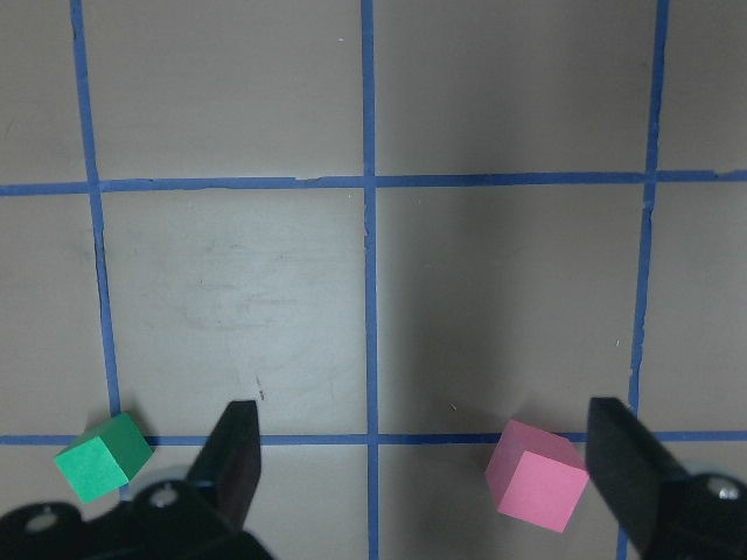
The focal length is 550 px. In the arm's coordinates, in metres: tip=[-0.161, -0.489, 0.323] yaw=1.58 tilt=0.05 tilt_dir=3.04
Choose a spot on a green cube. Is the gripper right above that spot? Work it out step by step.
Green cube: at (107, 455)
Spot straight below the gripper: (402, 265)
Gap right in the image ~ -0.247 m
Gap up in the image ~ -0.151 m
Image right, in the arm's axes = (cos(yaw), sin(yaw)) = (cos(1.58), sin(1.58)) = (-0.009, 1.000)
Image up, in the arm's axes = (-sin(yaw), cos(yaw)) = (-1.000, -0.009)
Move = gap right * image right + gap up * image up = -0.247 * (-0.009, 1.000) + (-0.151) * (-1.000, -0.009) = (0.153, -0.246) m
New position = tip + move = (-0.161, -0.489) + (0.153, -0.246) = (-0.008, -0.735) m
Distance to move = sqrt(0.153**2 + (-0.246)**2) = 0.290 m
Lined up (within 0.02 m)? 0.290 >= 0.02, so no
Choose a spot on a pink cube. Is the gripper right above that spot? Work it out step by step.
Pink cube: at (538, 477)
Spot straight below the gripper: (402, 265)
Gap right in the image ~ 0.107 m
Gap up in the image ~ -0.167 m
Image right, in the arm's axes = (cos(yaw), sin(yaw)) = (cos(1.58), sin(1.58)) = (-0.009, 1.000)
Image up, in the arm's axes = (-sin(yaw), cos(yaw)) = (-1.000, -0.009)
Move = gap right * image right + gap up * image up = 0.107 * (-0.009, 1.000) + (-0.167) * (-1.000, -0.009) = (0.166, 0.109) m
New position = tip + move = (-0.161, -0.489) + (0.166, 0.109) = (0.005, -0.380) m
Distance to move = sqrt(0.166**2 + 0.109**2) = 0.199 m
Lined up (within 0.02 m)? 0.199 >= 0.02, so no
